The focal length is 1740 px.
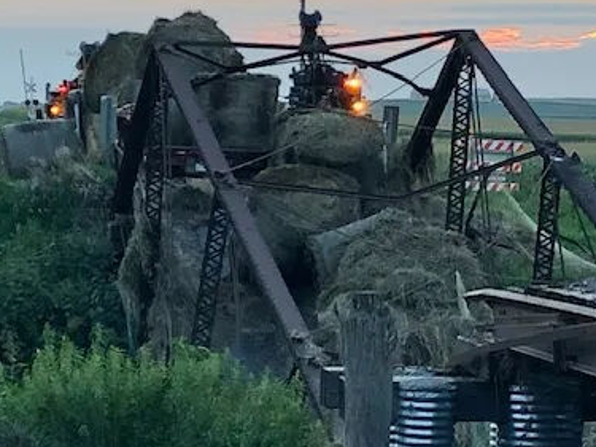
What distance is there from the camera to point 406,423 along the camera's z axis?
977cm

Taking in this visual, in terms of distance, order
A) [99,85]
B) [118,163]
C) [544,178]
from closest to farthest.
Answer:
1. [544,178]
2. [118,163]
3. [99,85]

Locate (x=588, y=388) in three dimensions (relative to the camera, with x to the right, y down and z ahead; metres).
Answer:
(1.65, 0.94, 9.79)

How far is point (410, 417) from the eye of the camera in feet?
32.0

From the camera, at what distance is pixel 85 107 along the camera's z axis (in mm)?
34031

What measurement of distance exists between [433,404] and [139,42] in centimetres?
2402

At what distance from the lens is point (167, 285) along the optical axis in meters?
21.5

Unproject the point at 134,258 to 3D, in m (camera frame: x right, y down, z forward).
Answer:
(-2.19, 0.47, 23.39)

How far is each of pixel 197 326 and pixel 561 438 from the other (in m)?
10.1

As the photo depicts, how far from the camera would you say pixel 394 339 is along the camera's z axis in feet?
32.4

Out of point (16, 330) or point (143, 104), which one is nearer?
point (143, 104)

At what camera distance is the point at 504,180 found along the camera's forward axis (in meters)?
34.1

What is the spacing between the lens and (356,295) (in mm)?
9901

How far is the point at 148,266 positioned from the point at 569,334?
14.1 m

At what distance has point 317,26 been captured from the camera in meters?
24.8

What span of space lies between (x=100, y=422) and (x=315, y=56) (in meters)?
10.6

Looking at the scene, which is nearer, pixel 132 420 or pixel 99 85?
pixel 132 420

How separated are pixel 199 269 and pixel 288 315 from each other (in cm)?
702

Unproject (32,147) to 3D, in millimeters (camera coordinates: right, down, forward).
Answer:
(-5295, -1520, 34961)

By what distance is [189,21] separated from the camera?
28.6 metres

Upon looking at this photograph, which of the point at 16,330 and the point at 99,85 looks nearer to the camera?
the point at 16,330

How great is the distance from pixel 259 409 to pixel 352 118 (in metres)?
11.6

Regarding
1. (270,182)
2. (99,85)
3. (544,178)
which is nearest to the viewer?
(544,178)
